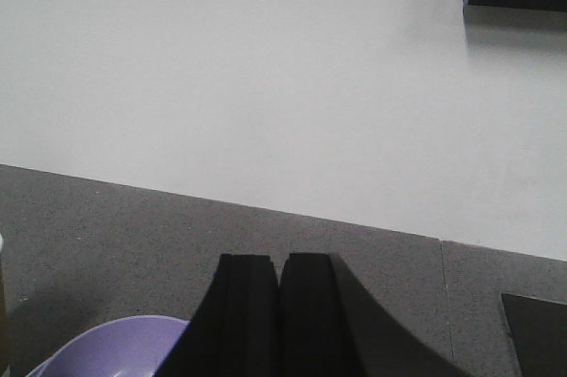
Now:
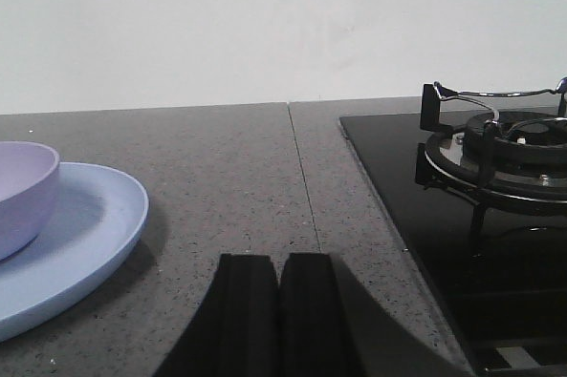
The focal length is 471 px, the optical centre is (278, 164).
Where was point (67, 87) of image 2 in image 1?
[226, 181]
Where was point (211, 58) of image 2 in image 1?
[368, 182]
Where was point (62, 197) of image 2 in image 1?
out of view
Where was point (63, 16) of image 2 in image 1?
[236, 121]
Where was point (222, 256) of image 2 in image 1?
on the gripper
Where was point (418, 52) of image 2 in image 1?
out of view
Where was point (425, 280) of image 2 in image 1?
out of view
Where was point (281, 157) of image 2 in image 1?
hidden
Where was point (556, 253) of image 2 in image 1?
out of view
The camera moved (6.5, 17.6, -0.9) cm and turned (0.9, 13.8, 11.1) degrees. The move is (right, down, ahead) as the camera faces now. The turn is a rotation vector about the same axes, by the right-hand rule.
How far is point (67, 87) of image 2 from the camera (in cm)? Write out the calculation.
Match in image 1: (226, 181)
Lens distortion: small
Corrected for the turn = (226, 181) rotated by (-0.9, -13.8, -11.1) degrees = (112, 211)
Shift in y = 211 − 87 = 124 px
Pixels from centre = 211 − 164 = 47 px
Depth = (focal length × move down − pixels from centre × move ahead) ÷ shift = (471 × 17.6 − 47 × (-0.9)) ÷ 124 = (8289.6 − (-42.3)) ÷ 124 = 8331.9 ÷ 124 = 67.2 cm
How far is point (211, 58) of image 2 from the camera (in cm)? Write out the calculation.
Match in image 1: (368, 182)
Lens distortion: small
Corrected for the turn = (368, 182) rotated by (-0.9, -13.8, -11.1) degrees = (257, 183)
Shift in y = 183 − 58 = 125 px
Pixels from centre = 183 − 164 = 19 px
Depth = (focal length × move down − pixels from centre × move ahead) ÷ shift = (471 × 17.6 − 19 × (-0.9)) ÷ 125 = (8289.6 − (-17.1)) ÷ 125 = 8306.7 ÷ 125 = 66.5 cm
